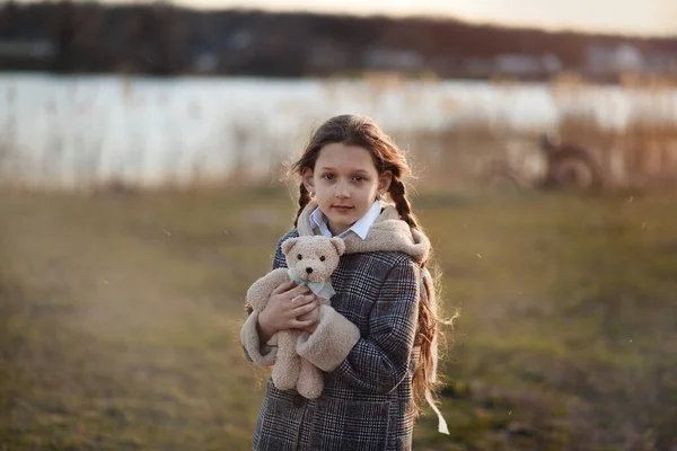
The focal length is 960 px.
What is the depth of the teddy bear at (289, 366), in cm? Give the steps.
Opposite edges: (306, 236), (282, 390)
Real size: about 36.6 cm
Size in the image = sqrt((306 - 282)^2 + (390 - 236)^2) = 156 px
Distance = focal length * real size / size in the image = 960 * 36.6 / 156 = 225.2 cm
